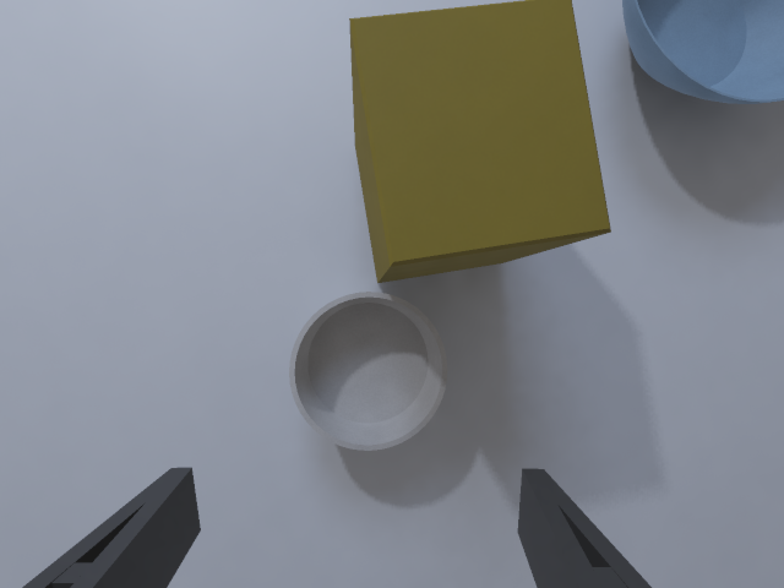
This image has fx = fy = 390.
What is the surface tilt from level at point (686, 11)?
0 deg.

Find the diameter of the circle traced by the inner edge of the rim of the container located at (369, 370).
2.4 inches.

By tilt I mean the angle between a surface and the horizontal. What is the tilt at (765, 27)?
49 deg.

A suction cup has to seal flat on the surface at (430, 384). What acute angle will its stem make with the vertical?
83 deg.

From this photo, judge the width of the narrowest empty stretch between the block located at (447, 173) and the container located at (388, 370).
0.2 inches.

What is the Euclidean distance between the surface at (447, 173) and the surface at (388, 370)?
4.1 inches.

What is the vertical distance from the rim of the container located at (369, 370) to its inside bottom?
0.9 inches.

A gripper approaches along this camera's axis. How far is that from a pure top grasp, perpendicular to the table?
5 deg.

